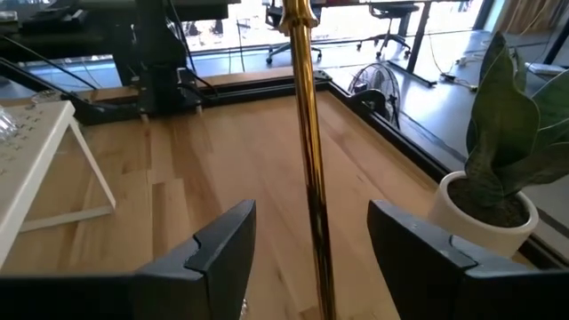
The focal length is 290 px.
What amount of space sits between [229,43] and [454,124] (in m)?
2.580

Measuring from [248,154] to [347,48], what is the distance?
380.2cm

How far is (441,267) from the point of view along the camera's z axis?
64 mm

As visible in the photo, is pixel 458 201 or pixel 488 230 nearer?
pixel 488 230

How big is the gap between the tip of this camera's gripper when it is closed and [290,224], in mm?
271

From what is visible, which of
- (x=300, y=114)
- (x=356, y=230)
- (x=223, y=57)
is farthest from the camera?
(x=223, y=57)

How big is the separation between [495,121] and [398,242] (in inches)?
8.30

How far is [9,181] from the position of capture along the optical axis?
0.197 metres

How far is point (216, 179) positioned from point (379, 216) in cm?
37.2

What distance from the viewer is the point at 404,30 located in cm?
367.5

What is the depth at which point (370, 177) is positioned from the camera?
45.1cm

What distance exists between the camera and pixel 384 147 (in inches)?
20.38

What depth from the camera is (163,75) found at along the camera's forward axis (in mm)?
569

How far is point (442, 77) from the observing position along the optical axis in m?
3.106

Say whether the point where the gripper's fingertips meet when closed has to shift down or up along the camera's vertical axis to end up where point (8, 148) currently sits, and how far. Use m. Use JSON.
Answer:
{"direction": "up", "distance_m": 0.029}

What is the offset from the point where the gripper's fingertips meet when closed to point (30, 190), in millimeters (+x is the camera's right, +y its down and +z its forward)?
(-193, 2, 92)

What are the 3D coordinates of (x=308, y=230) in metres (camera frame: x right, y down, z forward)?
(0.023, 0.087, 0.365)

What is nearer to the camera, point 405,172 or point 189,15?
point 405,172

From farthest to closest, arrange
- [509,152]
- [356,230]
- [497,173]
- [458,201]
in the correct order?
[356,230] → [458,201] → [497,173] → [509,152]

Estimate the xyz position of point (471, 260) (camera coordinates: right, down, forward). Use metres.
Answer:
(0.040, 0.022, 0.062)

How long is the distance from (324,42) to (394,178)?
3639 mm

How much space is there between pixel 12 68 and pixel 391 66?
3497mm

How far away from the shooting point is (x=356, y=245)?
0.348m

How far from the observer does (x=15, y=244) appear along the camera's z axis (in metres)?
0.339

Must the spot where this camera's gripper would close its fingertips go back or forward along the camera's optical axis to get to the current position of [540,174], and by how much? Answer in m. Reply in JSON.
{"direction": "forward", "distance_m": 0.127}

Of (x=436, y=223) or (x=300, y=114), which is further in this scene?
(x=436, y=223)

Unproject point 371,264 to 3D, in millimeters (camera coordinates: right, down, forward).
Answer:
(93, 117, 328)
